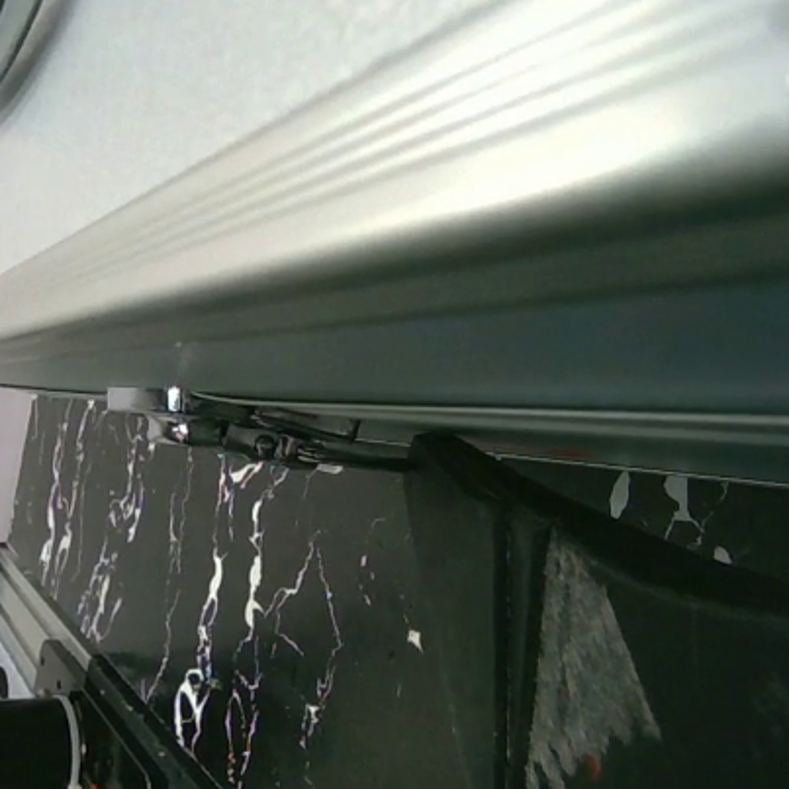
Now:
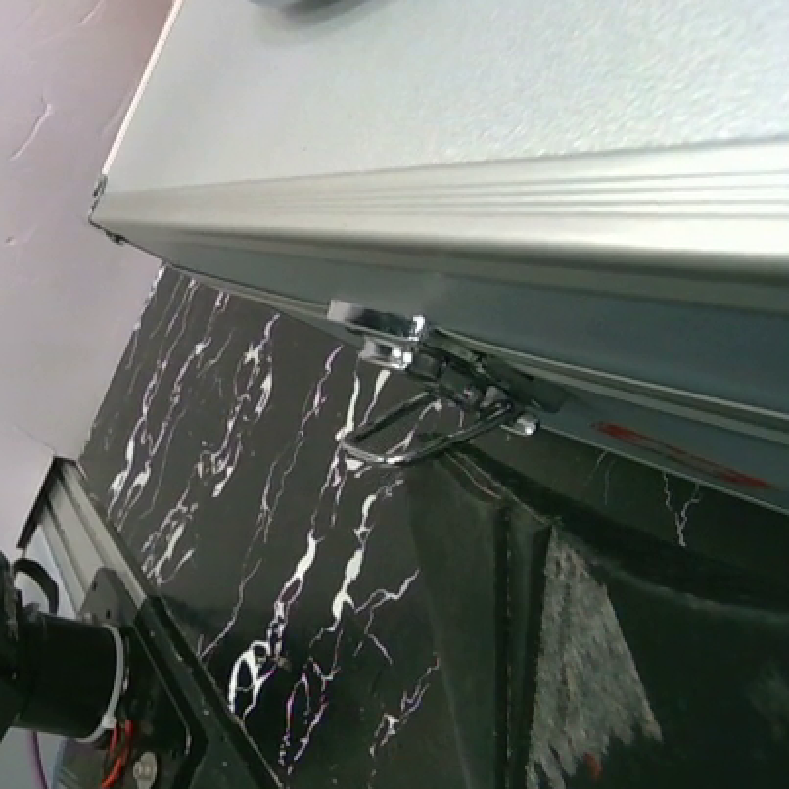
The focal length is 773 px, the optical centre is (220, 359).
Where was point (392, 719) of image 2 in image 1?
[313, 708]
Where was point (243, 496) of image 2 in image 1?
[153, 533]
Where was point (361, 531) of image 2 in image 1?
[255, 538]
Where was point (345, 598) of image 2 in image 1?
[254, 605]
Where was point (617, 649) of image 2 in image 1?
on the gripper
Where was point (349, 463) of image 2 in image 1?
[233, 476]
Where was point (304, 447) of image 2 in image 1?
[195, 472]
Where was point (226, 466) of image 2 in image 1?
[134, 510]
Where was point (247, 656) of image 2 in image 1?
[185, 687]
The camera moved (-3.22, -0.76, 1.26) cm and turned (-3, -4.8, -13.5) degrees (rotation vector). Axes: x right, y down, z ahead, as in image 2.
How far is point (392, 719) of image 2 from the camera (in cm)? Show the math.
In image 1: (313, 708)
Lens distortion: small
With the camera's turn undone = (313, 708) rotated by (3, 4.8, 13.5) degrees = (297, 683)
Disparity in x = 297 - 392 = -95 px
Pixels from centre = 297 - 220 = 77 px
Depth = (focal length · move right - pixels from centre · move ahead) / disparity = (773 · (-3.22) - 77 · 1.26) / (-95) = (-2489.06 - 97.02) / (-95) = -2586.08 / (-95) = 27.2 cm
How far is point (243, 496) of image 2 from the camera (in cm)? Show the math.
In image 1: (153, 533)
Lens distortion: small
With the camera's turn undone = (153, 533) rotated by (3, 4.8, 13.5) degrees = (184, 478)
Disparity in x = 184 - 243 = -59 px
Pixels from centre = 184 - 220 = -36 px
Depth = (focal length · move right - pixels from centre · move ahead) / disparity = (773 · (-3.22) - (-36) · 1.26) / (-59) = (-2489.06 - (-45.36)) / (-59) = -2443.7 / (-59) = 41.4 cm
